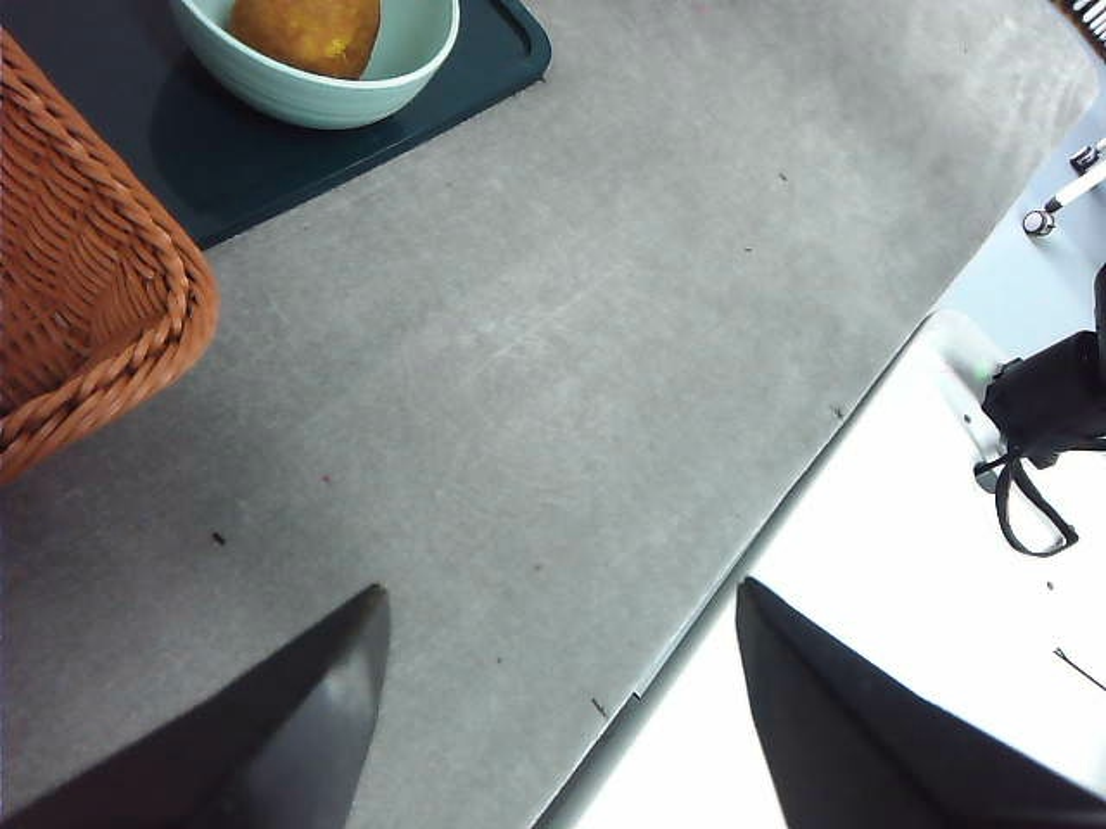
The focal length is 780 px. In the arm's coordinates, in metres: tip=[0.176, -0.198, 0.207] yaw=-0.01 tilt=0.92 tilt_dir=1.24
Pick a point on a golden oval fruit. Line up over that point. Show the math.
Golden oval fruit: at (308, 28)
Spot straight below the gripper: (372, 737)
Offset right in the picture ≈ -0.065 m
Offset up in the picture ≈ 0.263 m
Picture right, in the arm's axes = (cos(yaw), sin(yaw)) = (cos(-0.01), sin(-0.01)) = (1.000, -0.010)
Picture up, in the arm's axes = (-sin(yaw), cos(yaw)) = (0.010, 1.000)
Move = offset right × picture right + offset up × picture up = -0.065 × (1.000, -0.010) + 0.263 × (0.010, 1.000) = (-0.062, 0.264) m
Goal = tip + move = (0.176, -0.198) + (-0.062, 0.264) = (0.114, 0.066) m
Distance to move = √((-0.062)² + 0.264²) = 0.271 m
Lined up to begin with (within 0.02 m)? 0.271 ≥ 0.02, so no
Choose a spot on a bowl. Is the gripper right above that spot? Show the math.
Bowl: at (330, 95)
Spot straight below the gripper: (372, 737)
Offset right in the picture ≈ -0.051 m
Offset up in the picture ≈ 0.231 m
Picture right, in the arm's axes = (cos(yaw), sin(yaw)) = (cos(-0.01), sin(-0.01)) = (1.000, -0.010)
Picture up, in the arm's axes = (-sin(yaw), cos(yaw)) = (0.010, 1.000)
Move = offset right × picture right + offset up × picture up = -0.051 × (1.000, -0.010) + 0.231 × (0.010, 1.000) = (-0.049, 0.232) m
Goal = tip + move = (0.176, -0.198) + (-0.049, 0.232) = (0.127, 0.034) m
Distance to move = √((-0.049)² + 0.232²) = 0.237 m
Lined up (within 0.02 m)? 0.237 ≥ 0.02, so no
